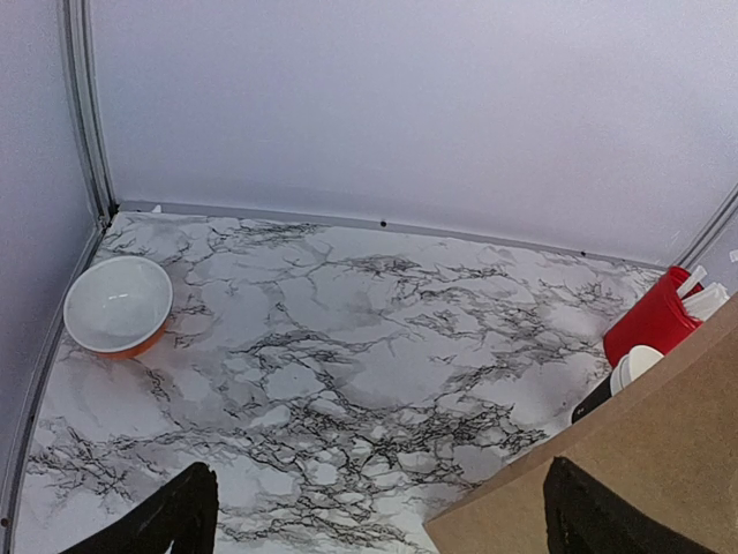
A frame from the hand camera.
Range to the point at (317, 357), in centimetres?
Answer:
40.2 cm
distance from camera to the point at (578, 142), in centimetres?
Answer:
51.4 cm
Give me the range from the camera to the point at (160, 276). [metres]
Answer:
0.354 m
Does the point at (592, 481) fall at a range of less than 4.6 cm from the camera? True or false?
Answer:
false
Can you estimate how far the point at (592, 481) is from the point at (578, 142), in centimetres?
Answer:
57.5 cm
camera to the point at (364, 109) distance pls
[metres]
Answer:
0.460 m
